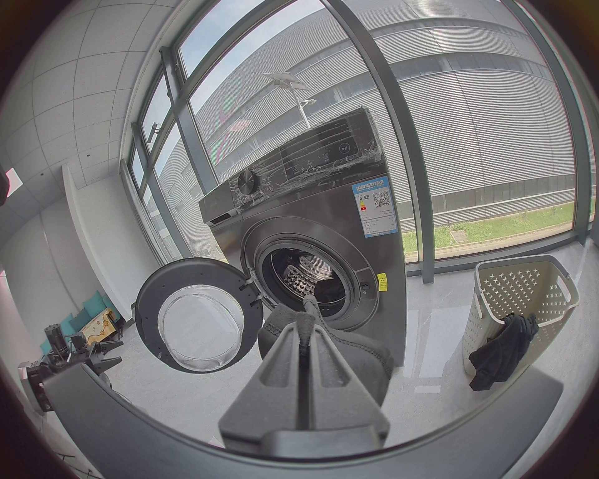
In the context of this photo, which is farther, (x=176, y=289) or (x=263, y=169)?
(x=176, y=289)

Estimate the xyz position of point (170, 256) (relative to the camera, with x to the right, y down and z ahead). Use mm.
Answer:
(-2733, 355, 2884)

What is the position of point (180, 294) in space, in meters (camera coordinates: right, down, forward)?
(-0.375, 0.173, 0.428)

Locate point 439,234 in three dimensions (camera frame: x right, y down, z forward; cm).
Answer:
(83.1, -2.9, 77.9)

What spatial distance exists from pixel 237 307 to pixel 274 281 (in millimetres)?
166

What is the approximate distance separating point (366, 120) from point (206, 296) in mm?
604

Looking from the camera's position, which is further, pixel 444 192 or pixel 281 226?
pixel 444 192

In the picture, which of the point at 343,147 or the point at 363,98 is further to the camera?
the point at 363,98

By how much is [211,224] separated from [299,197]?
0.374 meters

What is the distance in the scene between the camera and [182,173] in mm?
1553

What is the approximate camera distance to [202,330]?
1.518ft

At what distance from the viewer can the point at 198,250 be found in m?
2.217

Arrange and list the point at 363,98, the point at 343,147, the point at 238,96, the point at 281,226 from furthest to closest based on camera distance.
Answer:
the point at 238,96 > the point at 363,98 > the point at 281,226 > the point at 343,147

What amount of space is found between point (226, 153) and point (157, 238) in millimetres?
2884

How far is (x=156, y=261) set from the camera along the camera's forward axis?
8.671 ft

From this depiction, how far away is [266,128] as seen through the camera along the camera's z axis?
3.110 ft

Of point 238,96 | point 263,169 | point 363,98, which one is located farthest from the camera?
point 238,96

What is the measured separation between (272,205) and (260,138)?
2.972 ft

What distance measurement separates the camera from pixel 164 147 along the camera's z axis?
1558 millimetres

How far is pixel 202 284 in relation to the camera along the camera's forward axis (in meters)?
0.470

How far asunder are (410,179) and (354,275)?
24.68 inches

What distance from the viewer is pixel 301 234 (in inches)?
15.62

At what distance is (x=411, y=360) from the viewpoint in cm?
48.3
